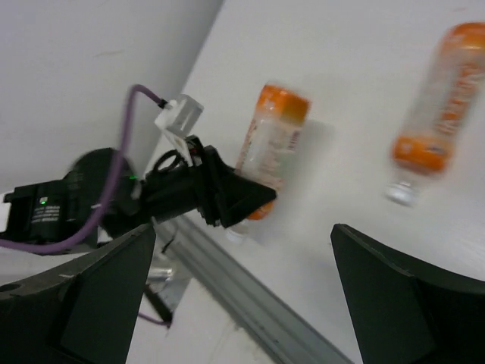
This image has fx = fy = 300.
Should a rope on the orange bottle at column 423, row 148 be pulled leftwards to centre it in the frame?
yes
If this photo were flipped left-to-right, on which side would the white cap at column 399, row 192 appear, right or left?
left
